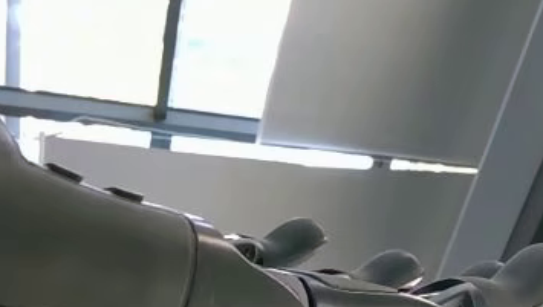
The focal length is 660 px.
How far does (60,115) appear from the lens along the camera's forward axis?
2494 millimetres

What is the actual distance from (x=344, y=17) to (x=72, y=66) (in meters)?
0.98

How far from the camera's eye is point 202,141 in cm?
241.9

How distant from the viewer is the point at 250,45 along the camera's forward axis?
224.5cm

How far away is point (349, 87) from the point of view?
2182mm

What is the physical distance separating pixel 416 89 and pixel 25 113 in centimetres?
138.0

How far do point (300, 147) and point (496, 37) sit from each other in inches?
30.67

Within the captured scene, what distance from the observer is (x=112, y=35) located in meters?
2.30

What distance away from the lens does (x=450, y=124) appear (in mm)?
2246

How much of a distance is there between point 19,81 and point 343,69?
114.1cm

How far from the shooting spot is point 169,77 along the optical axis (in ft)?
7.62

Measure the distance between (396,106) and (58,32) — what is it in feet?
3.77

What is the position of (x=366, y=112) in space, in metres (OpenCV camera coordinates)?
(0.326, -0.141, 2.235)

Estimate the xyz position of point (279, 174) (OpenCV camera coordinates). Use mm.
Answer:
(37, 76, 2474)

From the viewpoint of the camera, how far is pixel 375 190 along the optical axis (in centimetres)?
248.7

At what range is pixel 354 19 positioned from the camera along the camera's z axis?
6.645 feet

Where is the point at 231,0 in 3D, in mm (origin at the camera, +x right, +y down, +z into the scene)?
(-123, -494, 2147)

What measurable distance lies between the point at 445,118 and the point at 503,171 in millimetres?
271
